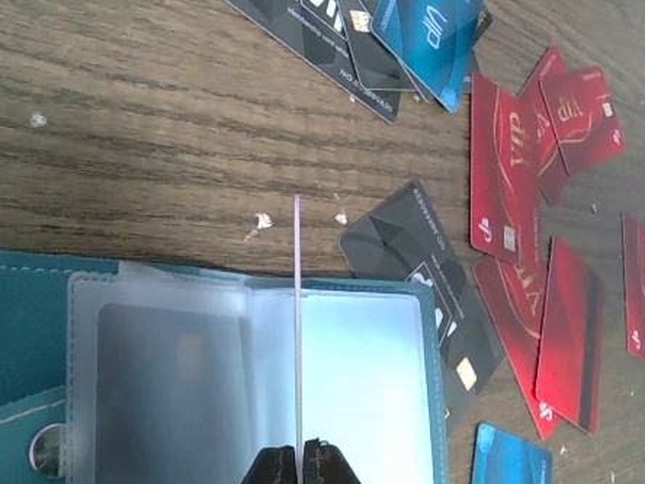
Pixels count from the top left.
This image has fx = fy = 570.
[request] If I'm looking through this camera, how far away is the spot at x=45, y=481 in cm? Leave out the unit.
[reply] 9.6
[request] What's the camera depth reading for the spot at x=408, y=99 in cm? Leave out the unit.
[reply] 23.6
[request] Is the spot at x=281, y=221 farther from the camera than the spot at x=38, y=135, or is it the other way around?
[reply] spot at x=281, y=221
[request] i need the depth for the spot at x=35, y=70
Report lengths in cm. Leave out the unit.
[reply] 14.1
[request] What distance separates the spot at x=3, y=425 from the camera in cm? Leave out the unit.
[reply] 9.7
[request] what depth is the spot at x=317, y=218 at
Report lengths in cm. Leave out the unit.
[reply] 19.1
